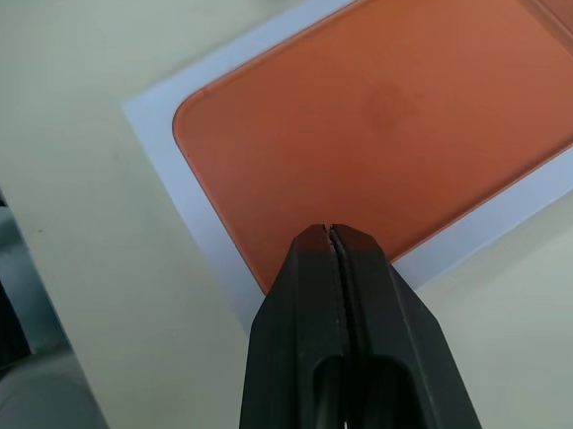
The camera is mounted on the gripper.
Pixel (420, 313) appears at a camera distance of 6.7 cm.
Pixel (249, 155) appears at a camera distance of 10.8 cm.
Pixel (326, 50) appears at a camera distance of 11.6 cm.
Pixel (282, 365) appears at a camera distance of 5.9 cm.
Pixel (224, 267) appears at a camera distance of 10.1 cm.
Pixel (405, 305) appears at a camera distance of 6.7 cm.
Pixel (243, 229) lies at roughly 10.2 cm from the camera.
